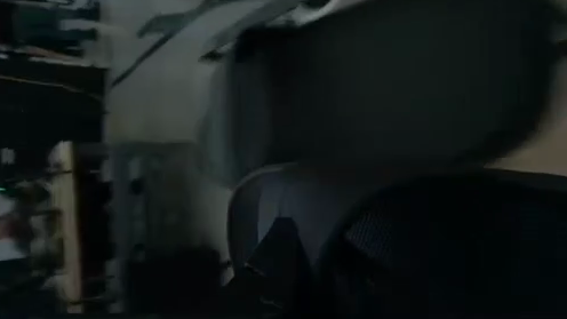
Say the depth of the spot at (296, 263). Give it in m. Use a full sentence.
The spot at (296, 263) sits 0.077 metres from the camera.
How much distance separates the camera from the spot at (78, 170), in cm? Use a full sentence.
From where the picture was taken, the spot at (78, 170) is about 227.1 centimetres away.
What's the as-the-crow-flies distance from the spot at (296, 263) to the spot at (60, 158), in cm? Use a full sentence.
The spot at (296, 263) and the spot at (60, 158) are 256.9 centimetres apart.
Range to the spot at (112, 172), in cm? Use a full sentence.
Looking through the camera, the spot at (112, 172) is about 246.4 centimetres away.
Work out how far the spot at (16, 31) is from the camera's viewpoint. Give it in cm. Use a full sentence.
The estimated depth of the spot at (16, 31) from the camera is 351.0 centimetres.
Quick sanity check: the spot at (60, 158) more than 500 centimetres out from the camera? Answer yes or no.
no
